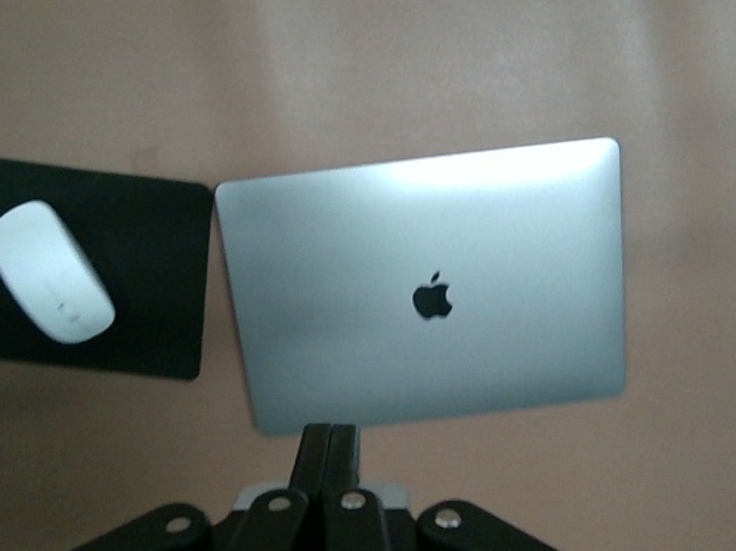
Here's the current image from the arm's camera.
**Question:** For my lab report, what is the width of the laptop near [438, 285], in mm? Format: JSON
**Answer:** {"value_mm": 210}

